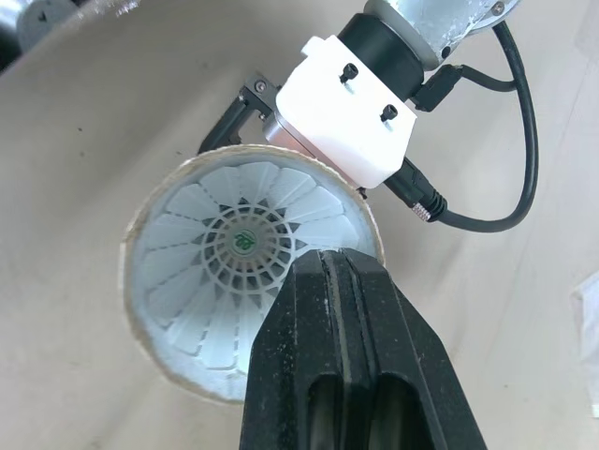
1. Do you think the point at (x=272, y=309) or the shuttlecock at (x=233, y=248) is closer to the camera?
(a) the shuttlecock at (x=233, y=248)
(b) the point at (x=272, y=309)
(b) the point at (x=272, y=309)
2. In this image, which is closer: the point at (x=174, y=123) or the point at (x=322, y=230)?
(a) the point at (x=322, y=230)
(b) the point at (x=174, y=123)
(a) the point at (x=322, y=230)
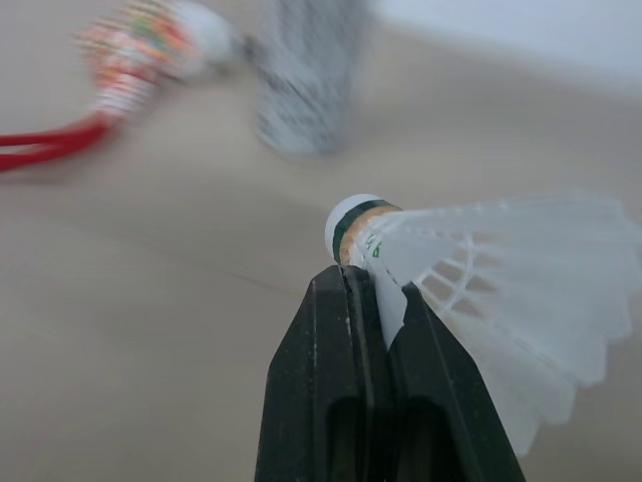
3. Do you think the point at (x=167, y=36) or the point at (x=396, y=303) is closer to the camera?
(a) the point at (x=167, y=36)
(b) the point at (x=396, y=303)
(b) the point at (x=396, y=303)
